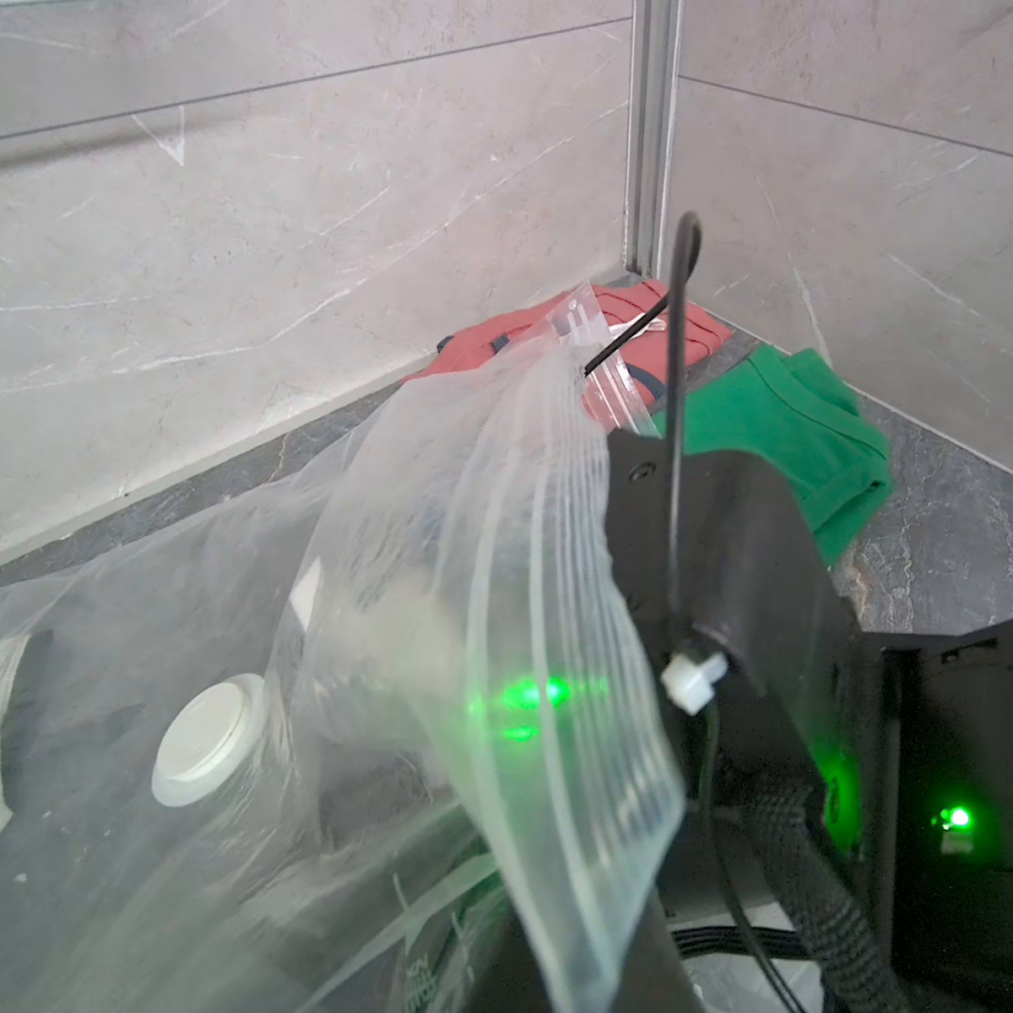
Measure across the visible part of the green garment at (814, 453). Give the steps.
Physical size ≈ 17.1 cm
Edge pixels: (720, 377), (879, 505)
Size in pixels = √((879 - 720)² + (505 - 377)²) = 204 px
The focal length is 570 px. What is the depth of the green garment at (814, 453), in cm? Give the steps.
Depth = focal length × physical size / size in pixels = 570 × 17.1 / 204 = 47.8 cm
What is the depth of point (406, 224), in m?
0.53
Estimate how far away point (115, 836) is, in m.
0.28
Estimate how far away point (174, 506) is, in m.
0.44
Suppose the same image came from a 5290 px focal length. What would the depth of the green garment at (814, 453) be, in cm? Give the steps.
Depth = focal length × physical size / size in pixels = 5290 × 17.1 / 204 = 443.4 cm
